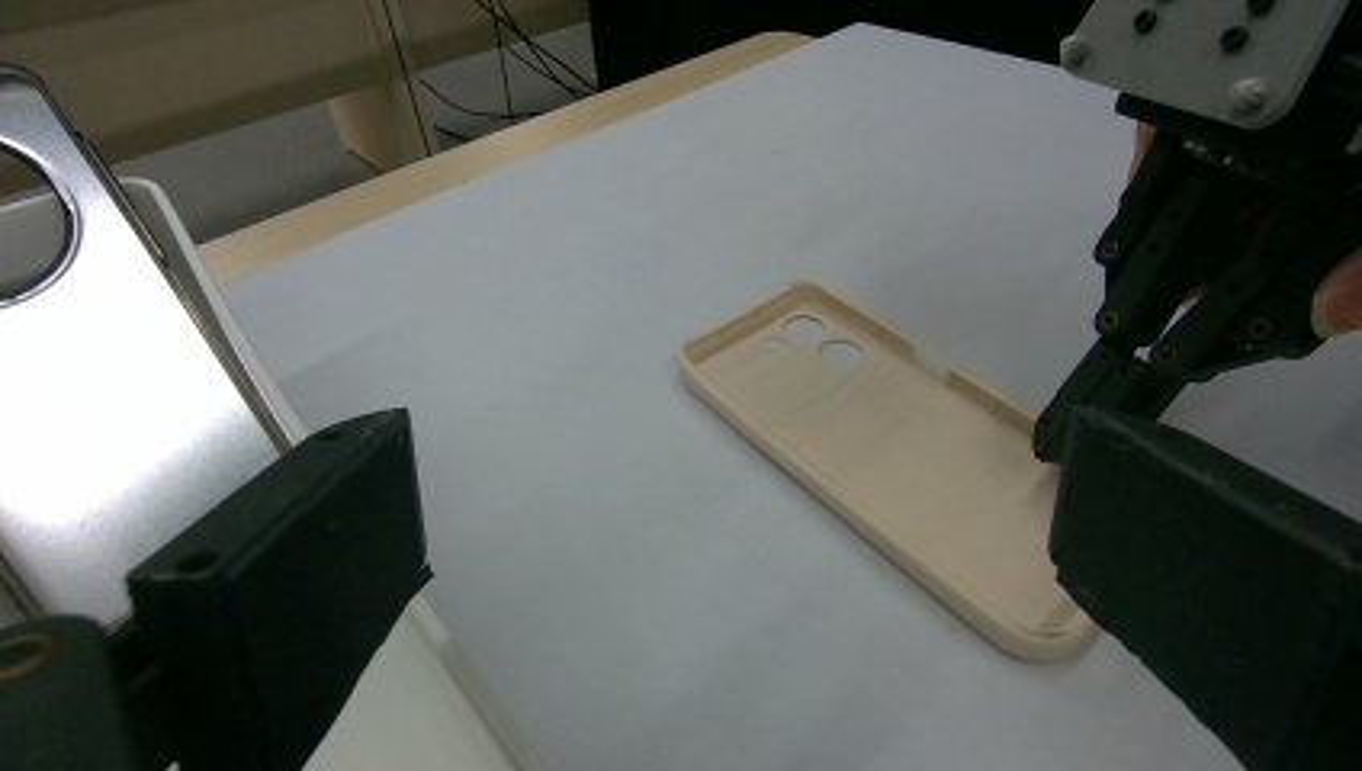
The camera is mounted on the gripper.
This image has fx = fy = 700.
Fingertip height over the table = 110 millimeters
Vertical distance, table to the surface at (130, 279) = 77 millimeters
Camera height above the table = 194 millimeters
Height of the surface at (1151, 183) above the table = 91 millimeters
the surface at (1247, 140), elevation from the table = 114 millimeters
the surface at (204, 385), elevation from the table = 48 millimeters
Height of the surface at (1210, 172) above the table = 98 millimeters
